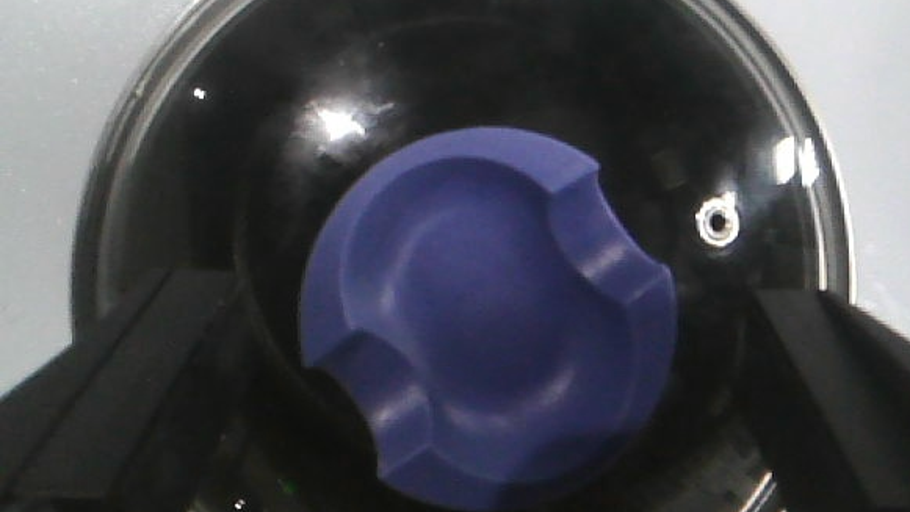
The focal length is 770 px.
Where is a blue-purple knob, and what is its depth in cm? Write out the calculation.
Pixel: (486, 309)
Edge pixels: (382, 160), (593, 477)
Size in the image = √((593 - 382)² + (477 - 160)²) = 381 px
Real size ≈ 6.2 cm
Depth = focal length × real size / size in the image = 770 × 6.2 / 381 = 12.5 cm
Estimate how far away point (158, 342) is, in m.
0.088
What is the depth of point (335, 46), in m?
0.181
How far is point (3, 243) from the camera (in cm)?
25.3
